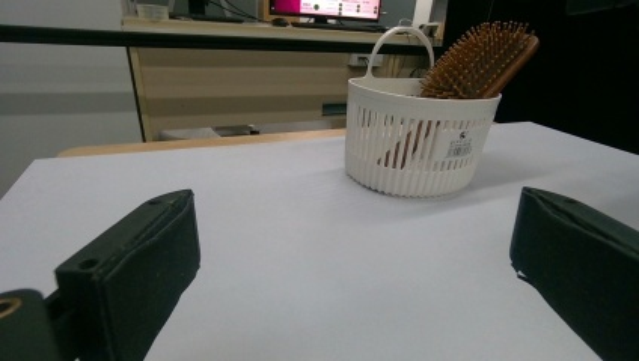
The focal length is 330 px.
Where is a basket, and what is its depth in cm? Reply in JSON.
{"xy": [416, 137], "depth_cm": 30.0}
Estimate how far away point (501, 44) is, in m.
0.35
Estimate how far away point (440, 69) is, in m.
0.37
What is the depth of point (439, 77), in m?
0.37
